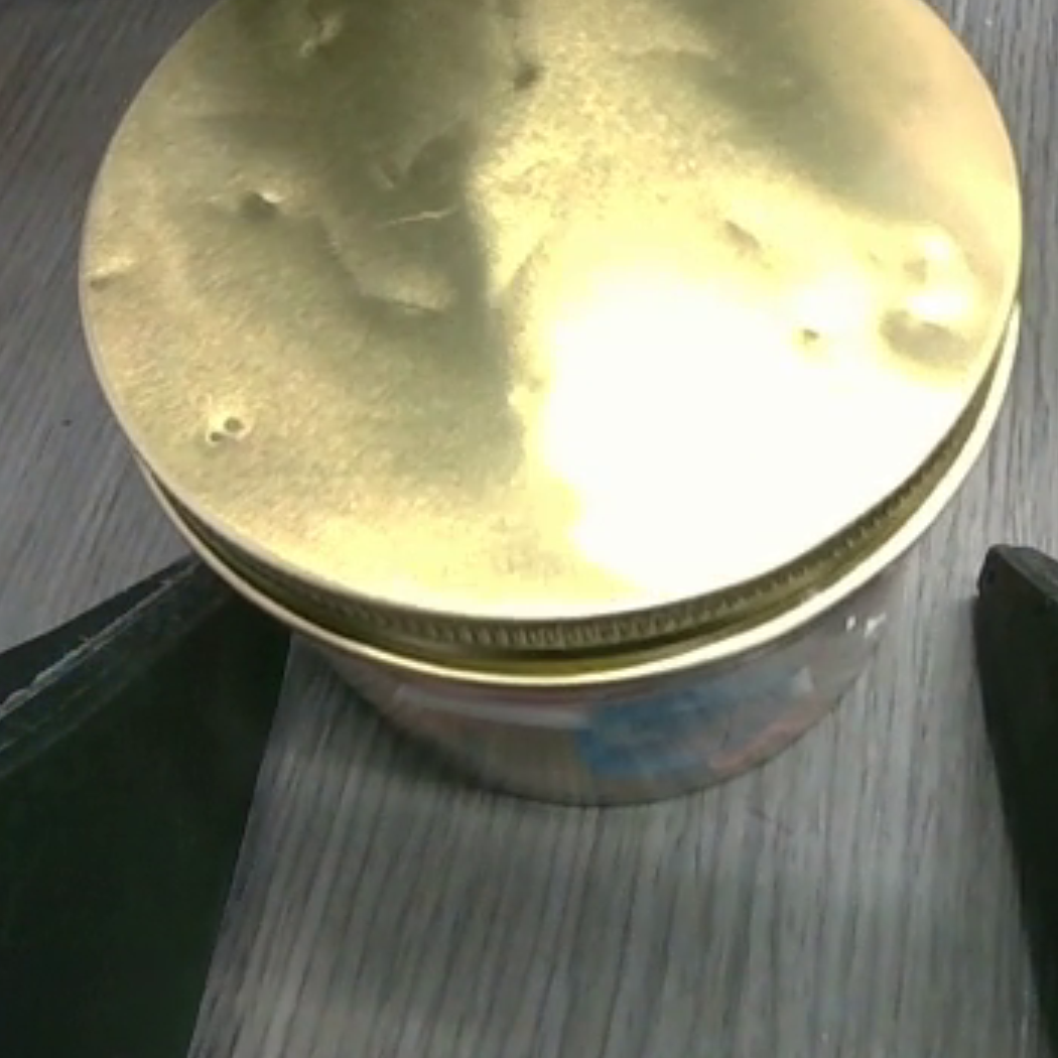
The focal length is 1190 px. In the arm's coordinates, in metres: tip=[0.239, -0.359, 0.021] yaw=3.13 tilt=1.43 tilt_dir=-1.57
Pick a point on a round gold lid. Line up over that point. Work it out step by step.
Round gold lid: at (554, 249)
Spot straight below the gripper: (635, 569)
Error right in the image ~ 0.000 m
Error up in the image ~ 0.001 m
Image right, in the arm's axes = (cos(yaw), sin(yaw)) = (cos(3.13), sin(3.13)) = (-1.000, 0.012)
Image up, in the arm's axes = (-sin(yaw), cos(yaw)) = (-0.012, -1.000)
Move = error right * image right + error up * image up = 0.000 * (-1.000, 0.012) + 0.001 * (-0.012, -1.000) = (0.000, -0.001) m
Target = tip + move = (0.239, -0.359) + (0.000, -0.001) = (0.239, -0.360) m
Length of the move = sqrt(0.000**2 + (-0.001)**2) = 0.001 m
Lined up before the move (within 0.02 m)? 0.001 < 0.02, so yes
